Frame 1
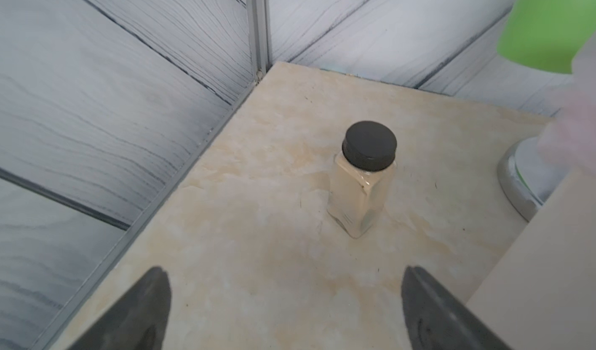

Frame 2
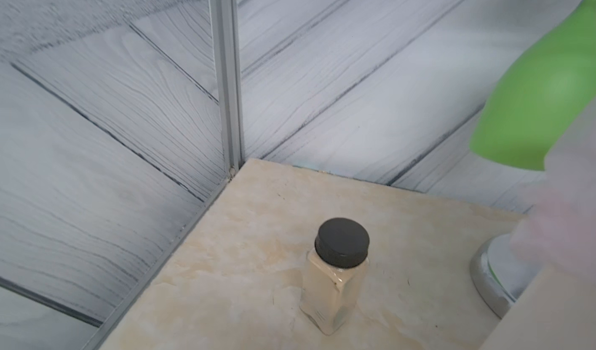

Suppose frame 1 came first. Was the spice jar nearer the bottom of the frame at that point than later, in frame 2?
no
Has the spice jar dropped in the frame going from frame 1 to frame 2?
yes
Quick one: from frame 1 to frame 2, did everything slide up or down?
down
